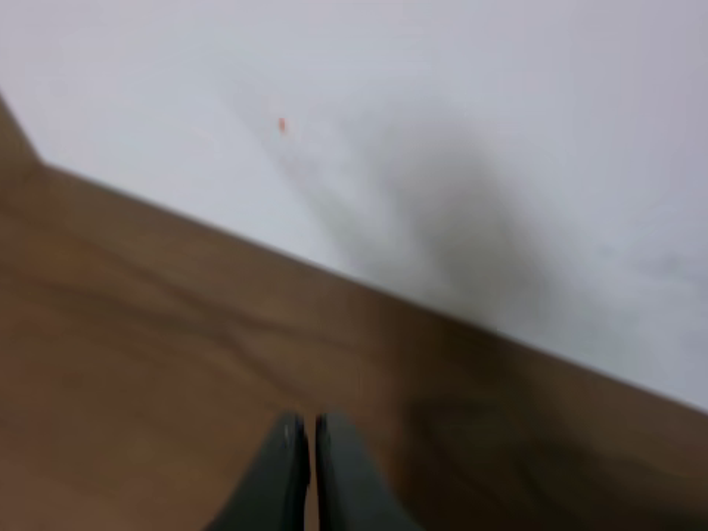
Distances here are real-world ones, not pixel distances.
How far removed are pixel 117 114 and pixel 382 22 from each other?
0.283 meters

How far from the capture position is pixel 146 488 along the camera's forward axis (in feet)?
1.155

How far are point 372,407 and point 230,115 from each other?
264 millimetres

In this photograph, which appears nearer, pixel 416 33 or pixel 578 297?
pixel 416 33

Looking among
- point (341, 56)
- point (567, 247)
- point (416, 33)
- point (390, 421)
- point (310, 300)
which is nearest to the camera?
point (416, 33)

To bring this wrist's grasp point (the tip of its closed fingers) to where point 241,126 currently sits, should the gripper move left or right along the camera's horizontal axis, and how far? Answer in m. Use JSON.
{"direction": "left", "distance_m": 0.081}

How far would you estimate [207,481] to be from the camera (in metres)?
0.359

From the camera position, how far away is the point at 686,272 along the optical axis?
0.317 metres

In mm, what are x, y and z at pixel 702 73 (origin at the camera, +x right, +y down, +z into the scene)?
(158, -88, 231)

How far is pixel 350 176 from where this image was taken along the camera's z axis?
0.369 metres

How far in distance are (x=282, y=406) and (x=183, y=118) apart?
257 millimetres

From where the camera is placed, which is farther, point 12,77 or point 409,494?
point 12,77

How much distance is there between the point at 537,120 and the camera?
27.9 cm

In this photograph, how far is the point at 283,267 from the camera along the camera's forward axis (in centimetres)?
47.9

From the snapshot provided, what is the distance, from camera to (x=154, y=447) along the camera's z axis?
14.58 inches

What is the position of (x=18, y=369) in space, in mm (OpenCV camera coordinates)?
(-300, 93, 400)

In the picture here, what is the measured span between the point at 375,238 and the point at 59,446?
1.018ft

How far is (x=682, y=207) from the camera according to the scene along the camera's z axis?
0.936 feet

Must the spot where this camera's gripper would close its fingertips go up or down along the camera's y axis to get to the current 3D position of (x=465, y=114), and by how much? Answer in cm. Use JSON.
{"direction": "up", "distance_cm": 12.4}

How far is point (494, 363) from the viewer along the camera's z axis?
430 mm

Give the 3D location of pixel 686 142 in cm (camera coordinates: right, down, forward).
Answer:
(16.8, -6.3, 25.7)

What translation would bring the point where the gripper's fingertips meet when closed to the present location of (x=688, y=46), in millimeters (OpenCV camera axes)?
(158, -132, 131)

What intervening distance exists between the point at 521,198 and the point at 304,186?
17.0cm

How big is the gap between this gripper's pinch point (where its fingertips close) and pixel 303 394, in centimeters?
31.9

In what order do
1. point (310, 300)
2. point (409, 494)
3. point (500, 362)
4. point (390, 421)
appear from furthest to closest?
point (310, 300), point (500, 362), point (390, 421), point (409, 494)

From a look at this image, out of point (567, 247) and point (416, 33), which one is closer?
point (416, 33)

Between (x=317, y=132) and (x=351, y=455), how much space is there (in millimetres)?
304
